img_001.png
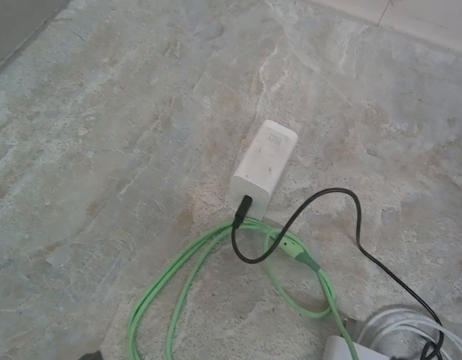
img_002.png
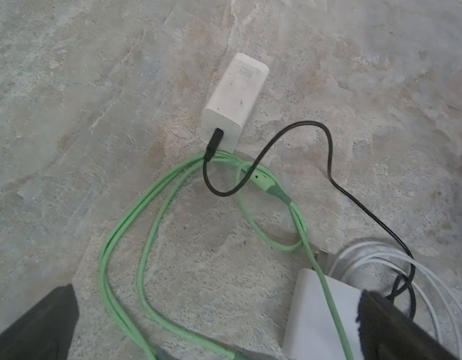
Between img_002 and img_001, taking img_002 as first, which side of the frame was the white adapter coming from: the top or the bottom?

the top

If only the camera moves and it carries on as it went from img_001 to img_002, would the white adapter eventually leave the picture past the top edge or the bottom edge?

the top edge

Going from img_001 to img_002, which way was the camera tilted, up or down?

down

